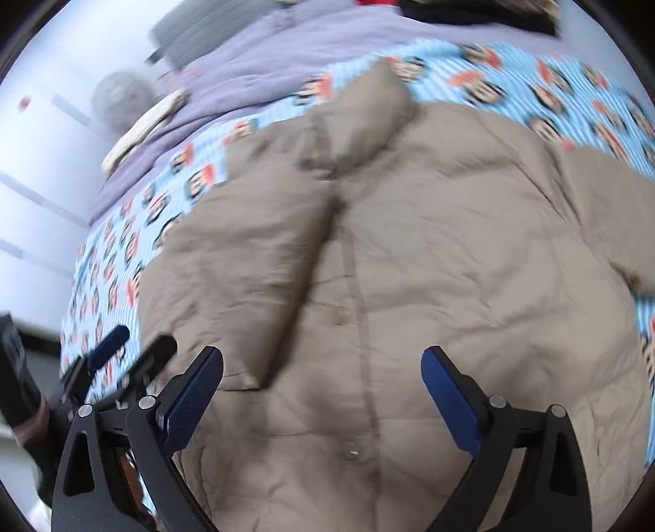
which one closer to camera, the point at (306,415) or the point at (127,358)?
point at (306,415)
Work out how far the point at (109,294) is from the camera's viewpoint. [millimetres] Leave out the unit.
426
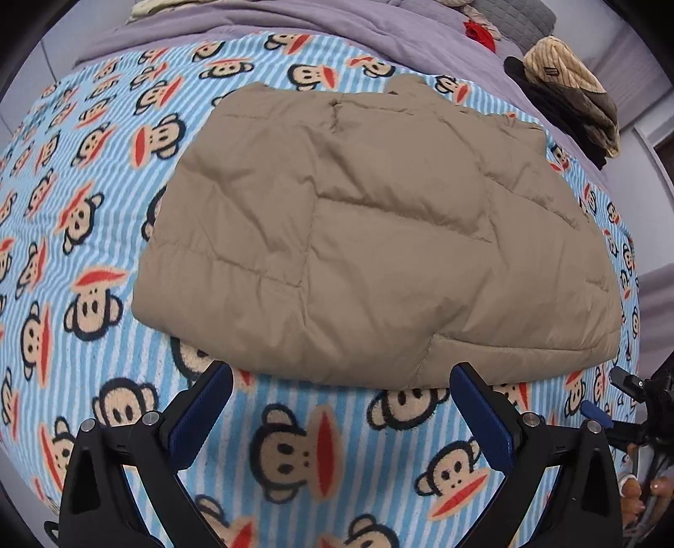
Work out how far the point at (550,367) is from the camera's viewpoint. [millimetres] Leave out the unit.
198
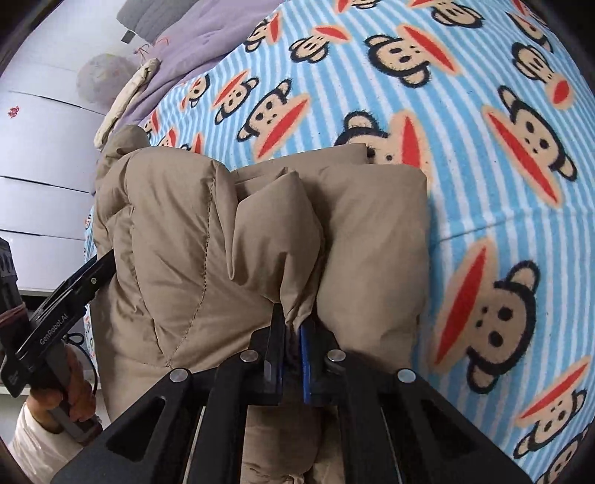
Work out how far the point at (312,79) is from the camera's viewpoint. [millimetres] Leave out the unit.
162
